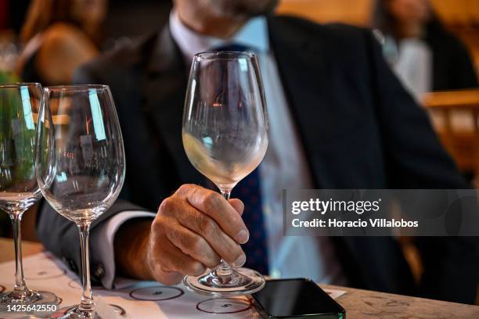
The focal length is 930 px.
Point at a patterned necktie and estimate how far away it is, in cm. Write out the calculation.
Pixel: (251, 207)
Edges: (234, 43), (261, 273)
Apparent size = sqrt((261 - 234)**2 + (273 - 43)**2) = 232 px
True size ~ 29.0 cm
Depth = focal length * true size / apparent size = 930 * 29.0 / 232 = 116.2 cm
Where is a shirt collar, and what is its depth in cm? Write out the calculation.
Pixel: (209, 43)
Edges: (173, 37), (268, 36)
Apparent size = sqrt((268 - 173)**2 + (37 - 36)**2) = 95 px
True size ~ 12.9 cm
Depth = focal length * true size / apparent size = 930 * 12.9 / 95 = 126.3 cm
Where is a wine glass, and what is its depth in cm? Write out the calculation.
Pixel: (226, 143)
Edges: (224, 51), (226, 295)
Apparent size = sqrt((226 - 224)**2 + (295 - 51)**2) = 244 px
True size ~ 21.7 cm
Depth = focal length * true size / apparent size = 930 * 21.7 / 244 = 82.7 cm
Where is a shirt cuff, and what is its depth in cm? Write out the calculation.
Pixel: (107, 242)
Edges: (102, 284), (124, 211)
Apparent size = sqrt((124 - 102)**2 + (284 - 211)**2) = 76 px
True size ~ 7.7 cm
Depth = focal length * true size / apparent size = 930 * 7.7 / 76 = 94.2 cm
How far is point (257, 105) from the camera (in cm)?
82.4
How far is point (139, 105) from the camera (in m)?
1.216
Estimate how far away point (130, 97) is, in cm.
121.9
